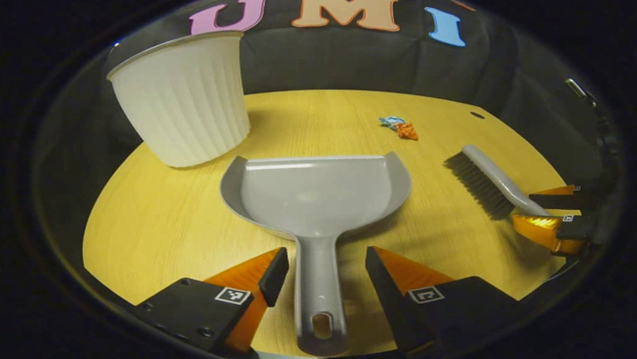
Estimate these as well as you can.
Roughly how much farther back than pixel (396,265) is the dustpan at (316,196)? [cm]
My estimate is 12.5 cm.
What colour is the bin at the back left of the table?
White
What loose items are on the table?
A dustpan, a brush, a bin, and crumpled blue and orange scraps
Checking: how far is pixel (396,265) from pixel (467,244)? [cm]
My estimate is 13.5 cm.
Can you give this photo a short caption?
Robot grippers ready to tidy a tabletop
